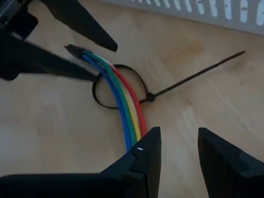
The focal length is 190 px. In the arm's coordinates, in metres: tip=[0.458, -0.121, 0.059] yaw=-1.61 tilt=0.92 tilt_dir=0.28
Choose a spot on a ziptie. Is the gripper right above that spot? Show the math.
Ziptie: pixel (146, 97)
Going straight down, the gripper lands at: (197, 154)
Gap right in the picture ~ -0.043 m
Gap up in the picture ~ 0.058 m
Picture right, in the arm's axes = (cos(yaw), sin(yaw)) = (cos(-1.61), sin(-1.61)) = (-0.039, -0.999)
Picture up, in the arm's axes = (-sin(yaw), cos(yaw)) = (0.999, -0.039)
Move = gap right * picture right + gap up * picture up = -0.043 * (-0.039, -0.999) + 0.058 * (0.999, -0.039) = (0.060, 0.041) m
Goal = tip + move = (0.458, -0.121) + (0.060, 0.041) = (0.518, -0.080) m
Length of the move = sqrt(0.060**2 + 0.041**2) = 0.073 m
Lined up (within 0.02 m)? 0.073 >= 0.02, so no
